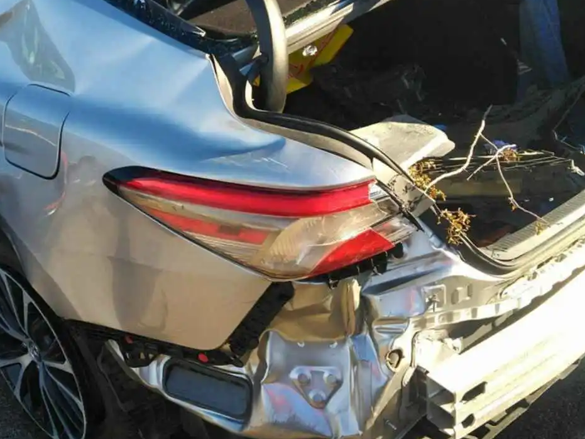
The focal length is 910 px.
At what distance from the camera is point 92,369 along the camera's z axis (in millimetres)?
2499

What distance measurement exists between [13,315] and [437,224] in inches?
56.1

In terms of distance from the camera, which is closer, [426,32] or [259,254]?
[259,254]

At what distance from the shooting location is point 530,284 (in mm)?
2256

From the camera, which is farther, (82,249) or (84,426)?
(84,426)

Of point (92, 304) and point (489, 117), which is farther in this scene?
point (489, 117)

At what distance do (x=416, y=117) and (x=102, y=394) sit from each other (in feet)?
4.92

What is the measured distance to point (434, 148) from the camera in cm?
240

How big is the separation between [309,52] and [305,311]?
4.18 feet

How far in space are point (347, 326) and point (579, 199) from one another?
91 centimetres

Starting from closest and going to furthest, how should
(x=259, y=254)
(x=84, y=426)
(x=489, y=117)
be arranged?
(x=259, y=254)
(x=84, y=426)
(x=489, y=117)

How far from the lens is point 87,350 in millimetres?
2459

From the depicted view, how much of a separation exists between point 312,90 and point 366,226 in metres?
1.40

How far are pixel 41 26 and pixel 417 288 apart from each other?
117 centimetres

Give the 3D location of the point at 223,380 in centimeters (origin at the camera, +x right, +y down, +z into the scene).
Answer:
(-16, 38, 215)

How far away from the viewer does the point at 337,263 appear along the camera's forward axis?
1963 millimetres

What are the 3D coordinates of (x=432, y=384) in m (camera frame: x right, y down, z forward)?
(0.31, 0.36, 2.07)

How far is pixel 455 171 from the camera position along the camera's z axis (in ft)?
8.61

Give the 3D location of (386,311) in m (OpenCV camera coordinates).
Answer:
(0.20, 0.20, 2.01)

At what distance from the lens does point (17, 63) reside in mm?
2369

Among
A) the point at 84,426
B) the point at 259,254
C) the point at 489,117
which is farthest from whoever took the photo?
the point at 489,117

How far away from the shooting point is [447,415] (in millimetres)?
2082

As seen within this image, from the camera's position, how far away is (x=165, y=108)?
2.08 m
